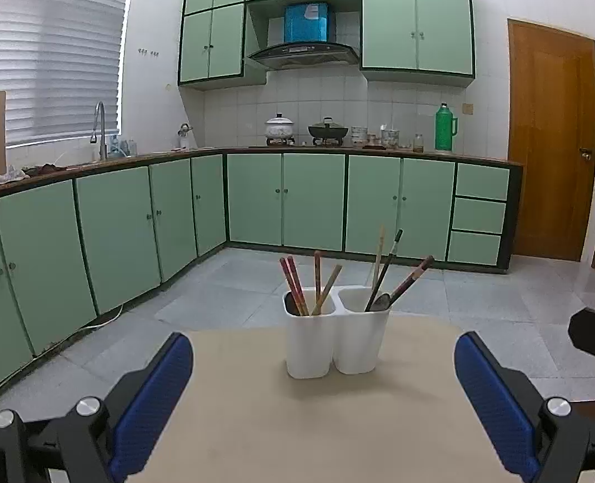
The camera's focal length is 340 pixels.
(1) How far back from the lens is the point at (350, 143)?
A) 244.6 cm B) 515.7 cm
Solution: A)
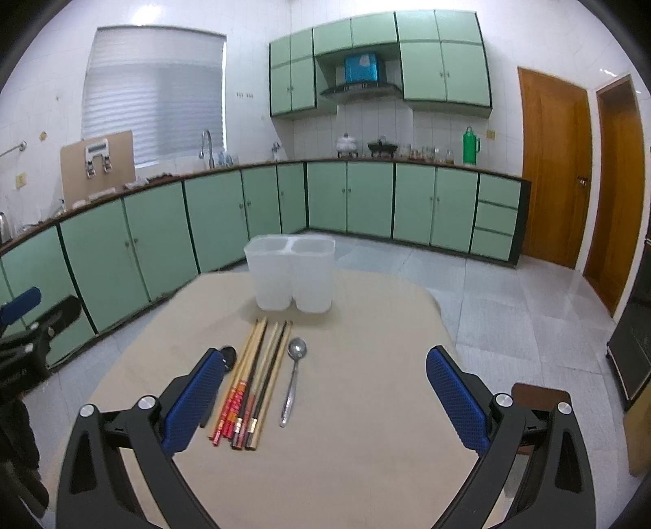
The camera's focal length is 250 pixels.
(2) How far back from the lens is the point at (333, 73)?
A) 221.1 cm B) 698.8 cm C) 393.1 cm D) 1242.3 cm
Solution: A)
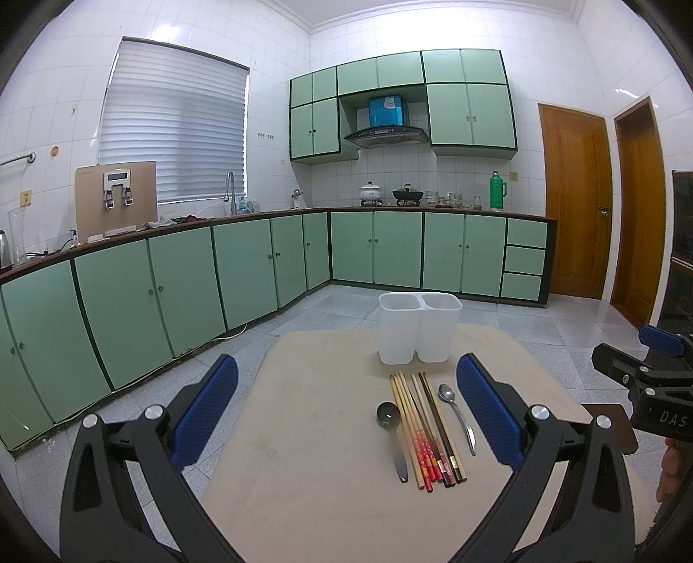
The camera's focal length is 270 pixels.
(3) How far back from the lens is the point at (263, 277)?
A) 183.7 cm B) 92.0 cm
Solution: A)
